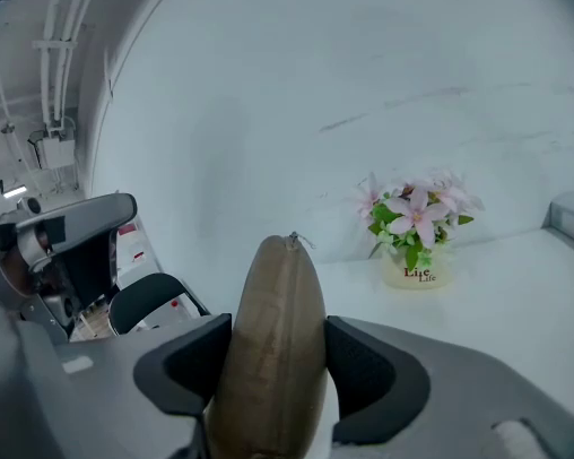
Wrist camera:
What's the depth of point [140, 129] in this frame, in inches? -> 24.1 in.
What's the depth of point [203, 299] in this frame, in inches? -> 31.7 in.
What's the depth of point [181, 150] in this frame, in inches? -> 21.0 in.
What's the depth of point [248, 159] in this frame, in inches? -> 17.2 in.
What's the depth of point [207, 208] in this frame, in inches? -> 22.4 in.
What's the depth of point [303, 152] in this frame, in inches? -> 14.6 in.
